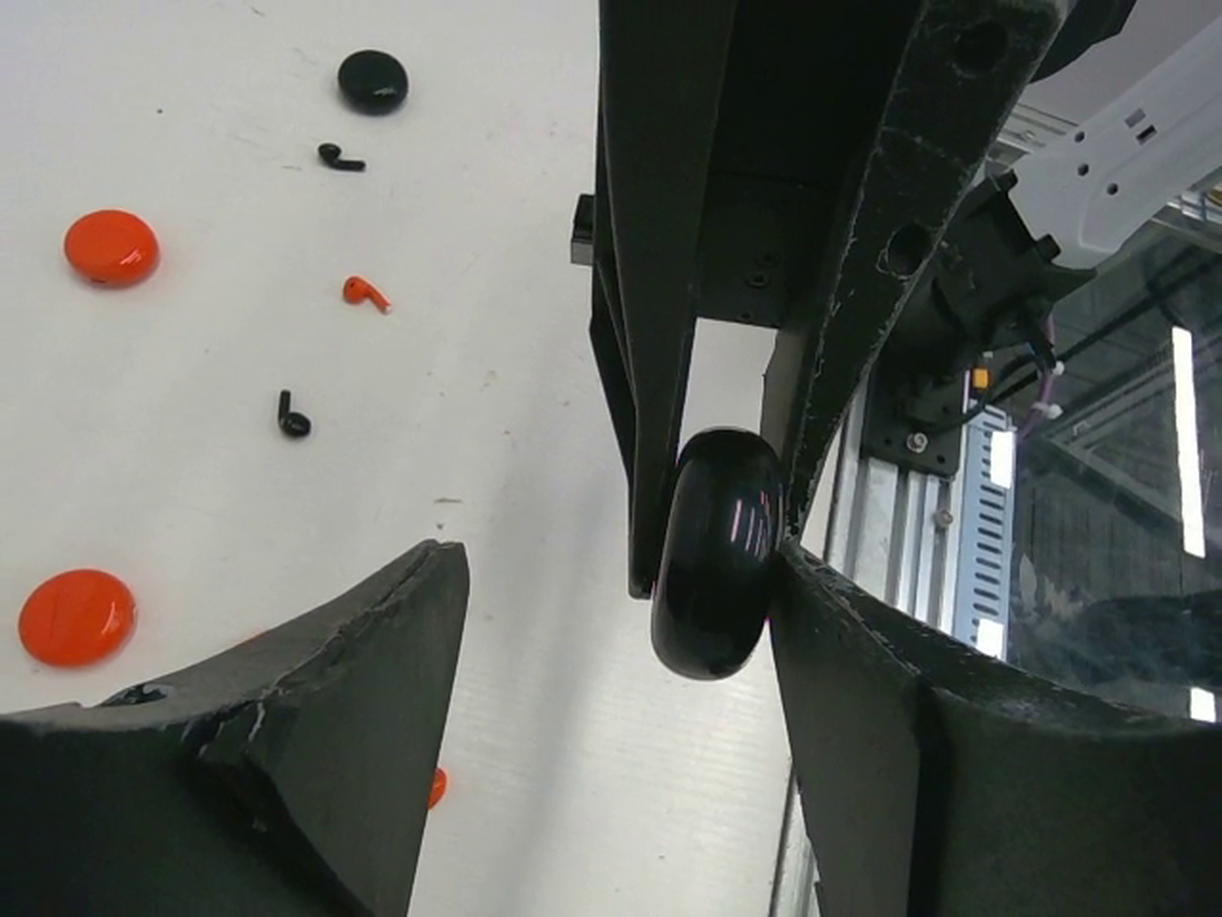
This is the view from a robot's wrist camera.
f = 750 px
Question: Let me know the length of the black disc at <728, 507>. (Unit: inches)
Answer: 1.8 in, roughly.

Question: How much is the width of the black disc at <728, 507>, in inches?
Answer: 0.8 in

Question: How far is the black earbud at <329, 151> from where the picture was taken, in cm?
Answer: 51.2 cm, roughly.

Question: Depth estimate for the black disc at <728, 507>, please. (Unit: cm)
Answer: I'd estimate 12.9 cm.

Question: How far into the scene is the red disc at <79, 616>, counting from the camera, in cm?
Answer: It's about 36.7 cm away.

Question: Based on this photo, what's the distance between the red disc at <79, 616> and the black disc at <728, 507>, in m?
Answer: Somewhere around 0.377 m.

